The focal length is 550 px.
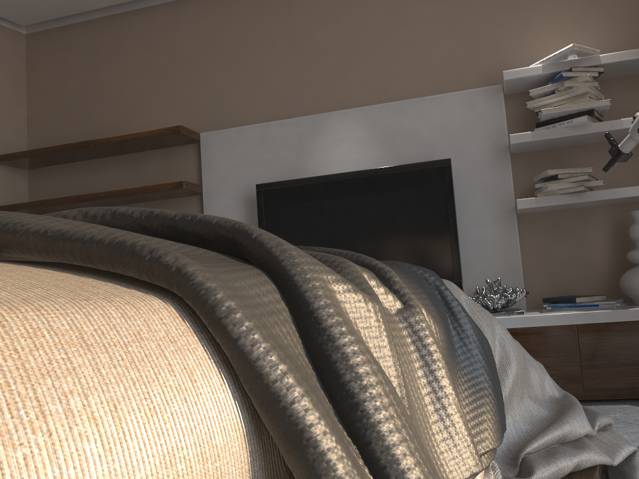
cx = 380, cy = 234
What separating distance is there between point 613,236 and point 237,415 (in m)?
2.75

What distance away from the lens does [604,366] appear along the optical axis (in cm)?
233

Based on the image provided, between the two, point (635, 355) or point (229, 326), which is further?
point (635, 355)

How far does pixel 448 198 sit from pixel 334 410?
8.09ft

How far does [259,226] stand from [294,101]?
31.2 inches

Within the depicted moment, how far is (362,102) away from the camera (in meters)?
3.16

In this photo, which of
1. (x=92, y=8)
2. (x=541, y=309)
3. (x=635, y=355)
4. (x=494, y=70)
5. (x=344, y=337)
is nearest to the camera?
(x=344, y=337)

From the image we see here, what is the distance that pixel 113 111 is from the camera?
3569 millimetres

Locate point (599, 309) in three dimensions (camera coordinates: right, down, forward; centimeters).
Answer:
(98, 33, 243)

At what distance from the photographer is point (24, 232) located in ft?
1.36

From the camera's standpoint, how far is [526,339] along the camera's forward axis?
2.41 metres

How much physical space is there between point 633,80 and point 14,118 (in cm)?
383

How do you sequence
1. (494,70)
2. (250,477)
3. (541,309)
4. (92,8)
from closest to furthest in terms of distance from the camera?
(250,477), (541,309), (494,70), (92,8)

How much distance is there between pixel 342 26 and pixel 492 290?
1.77 meters

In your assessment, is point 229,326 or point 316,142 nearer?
point 229,326

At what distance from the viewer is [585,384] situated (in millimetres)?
2337

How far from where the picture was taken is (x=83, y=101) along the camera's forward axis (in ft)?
11.9

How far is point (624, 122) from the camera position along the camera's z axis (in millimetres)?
2592

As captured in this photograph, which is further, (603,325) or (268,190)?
(268,190)

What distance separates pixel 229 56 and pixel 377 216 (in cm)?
145

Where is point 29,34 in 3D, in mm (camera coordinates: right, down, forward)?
(-2419, -1376, 3786)

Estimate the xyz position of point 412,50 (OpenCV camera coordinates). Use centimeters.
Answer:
(19, -104, 311)

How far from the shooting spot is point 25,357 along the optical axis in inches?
9.9
